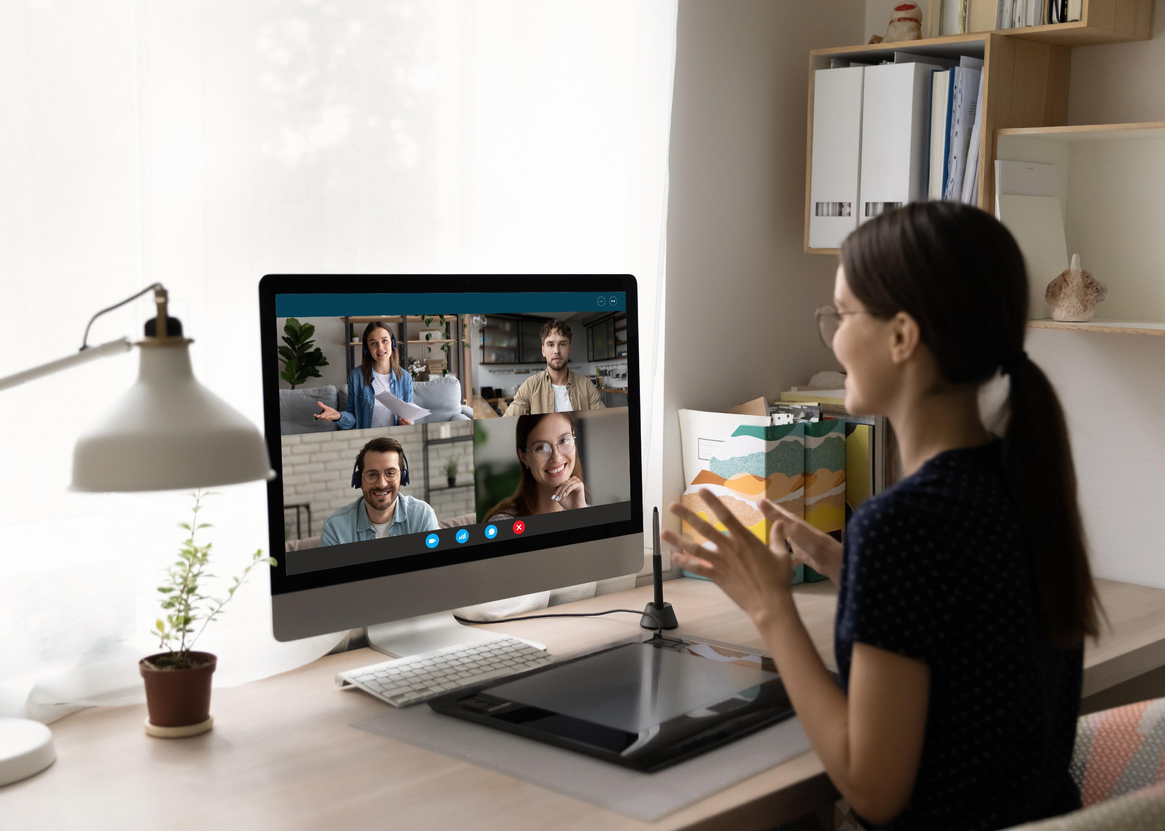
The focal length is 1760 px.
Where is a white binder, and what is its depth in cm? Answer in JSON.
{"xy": [834, 155], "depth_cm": 298.4}
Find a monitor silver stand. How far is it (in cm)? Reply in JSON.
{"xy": [424, 634], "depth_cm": 246.3}
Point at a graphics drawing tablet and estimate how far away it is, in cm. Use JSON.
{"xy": [631, 701], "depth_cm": 214.6}
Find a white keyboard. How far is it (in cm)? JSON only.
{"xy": [443, 670], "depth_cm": 228.4}
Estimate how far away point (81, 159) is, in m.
2.156
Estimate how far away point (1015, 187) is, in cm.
276.2
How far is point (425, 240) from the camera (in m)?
2.541
